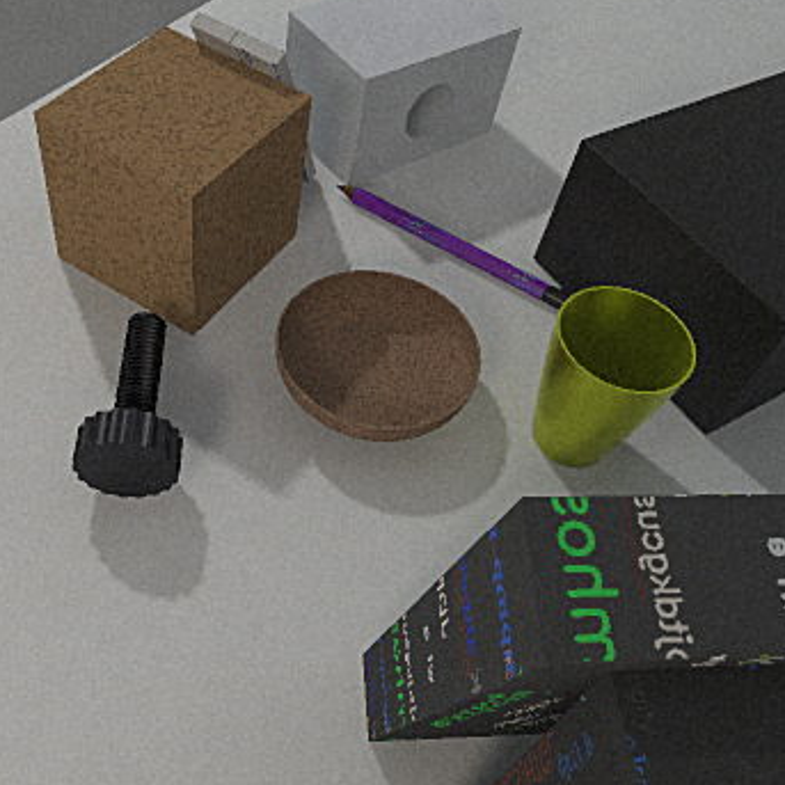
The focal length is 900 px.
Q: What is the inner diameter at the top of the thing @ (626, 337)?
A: 4.9 cm
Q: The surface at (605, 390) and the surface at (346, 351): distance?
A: 11.6 cm
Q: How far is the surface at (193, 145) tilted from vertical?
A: 90 deg
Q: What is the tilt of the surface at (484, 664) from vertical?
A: 0 deg
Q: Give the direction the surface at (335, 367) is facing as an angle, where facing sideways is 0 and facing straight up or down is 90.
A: 90 deg
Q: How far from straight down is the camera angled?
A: 39 deg
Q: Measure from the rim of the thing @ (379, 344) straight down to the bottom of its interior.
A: 1.9 cm
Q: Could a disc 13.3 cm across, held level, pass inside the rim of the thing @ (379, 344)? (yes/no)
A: no
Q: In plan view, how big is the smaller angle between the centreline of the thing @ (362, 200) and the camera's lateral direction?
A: 30 deg
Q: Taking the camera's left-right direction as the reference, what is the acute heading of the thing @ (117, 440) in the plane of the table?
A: 87 deg
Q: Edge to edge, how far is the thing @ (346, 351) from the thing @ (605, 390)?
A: 2.4 cm
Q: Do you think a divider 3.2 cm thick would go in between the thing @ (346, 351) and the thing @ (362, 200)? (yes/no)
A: yes
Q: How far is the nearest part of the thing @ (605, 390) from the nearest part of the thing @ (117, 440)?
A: 14.0 cm
